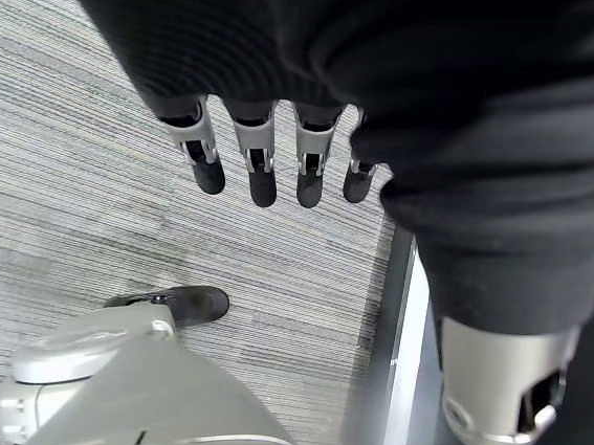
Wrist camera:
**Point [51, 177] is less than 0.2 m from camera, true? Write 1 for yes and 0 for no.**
0

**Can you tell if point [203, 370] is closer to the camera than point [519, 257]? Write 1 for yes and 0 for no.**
0

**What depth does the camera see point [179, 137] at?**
~0.136 m

